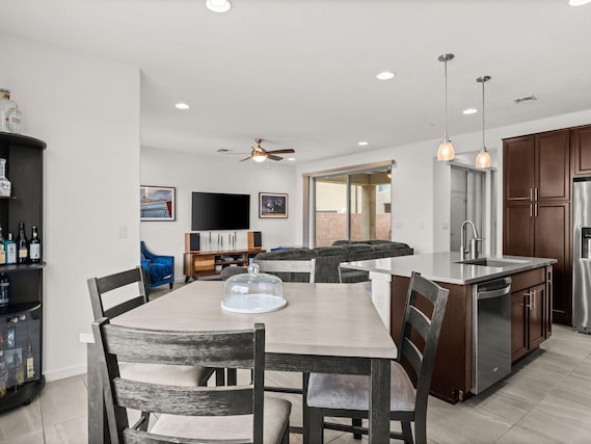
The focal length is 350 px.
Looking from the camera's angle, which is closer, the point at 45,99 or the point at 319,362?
the point at 319,362

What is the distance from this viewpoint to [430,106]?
4.10m

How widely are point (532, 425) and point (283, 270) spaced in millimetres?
1717

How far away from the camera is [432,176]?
587 cm

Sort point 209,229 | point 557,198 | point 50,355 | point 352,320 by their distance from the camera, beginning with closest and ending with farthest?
point 352,320, point 50,355, point 557,198, point 209,229

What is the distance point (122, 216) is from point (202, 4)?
5.58ft

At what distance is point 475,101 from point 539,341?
249 centimetres

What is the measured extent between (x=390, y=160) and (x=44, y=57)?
212 inches

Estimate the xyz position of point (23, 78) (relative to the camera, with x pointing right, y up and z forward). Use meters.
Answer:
(-1.94, 1.02, 2.43)

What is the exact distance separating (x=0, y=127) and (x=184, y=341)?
231cm

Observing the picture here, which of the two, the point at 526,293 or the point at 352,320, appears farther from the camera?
the point at 526,293

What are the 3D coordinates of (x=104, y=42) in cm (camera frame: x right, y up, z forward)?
(-139, 131, 251)

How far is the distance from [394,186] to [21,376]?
583 cm

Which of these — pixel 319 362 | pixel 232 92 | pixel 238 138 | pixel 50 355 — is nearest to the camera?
pixel 319 362

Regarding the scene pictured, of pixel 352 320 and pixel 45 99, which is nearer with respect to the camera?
pixel 352 320

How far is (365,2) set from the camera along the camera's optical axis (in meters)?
2.10

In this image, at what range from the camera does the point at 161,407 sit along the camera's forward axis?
2.78 ft

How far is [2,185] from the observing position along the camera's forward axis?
2152 millimetres

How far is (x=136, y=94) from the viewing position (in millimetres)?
2951

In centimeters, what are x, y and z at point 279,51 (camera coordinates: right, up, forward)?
(-12, 131, 271)

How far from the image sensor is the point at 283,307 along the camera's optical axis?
4.80 ft

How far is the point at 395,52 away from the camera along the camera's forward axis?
2750 mm

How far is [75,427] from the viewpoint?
197 centimetres
